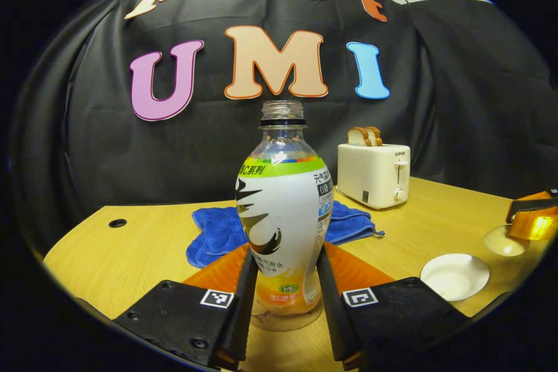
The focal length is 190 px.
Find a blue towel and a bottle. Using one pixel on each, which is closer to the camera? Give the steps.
Blue towel: pixel (220, 238), depth ≈ 26.8 cm
Bottle: pixel (284, 183), depth ≈ 9.0 cm
Depths: 9.0 < 26.8
Closer: bottle
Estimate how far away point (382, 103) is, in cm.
68.7
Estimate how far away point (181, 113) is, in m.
0.520
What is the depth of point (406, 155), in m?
0.386
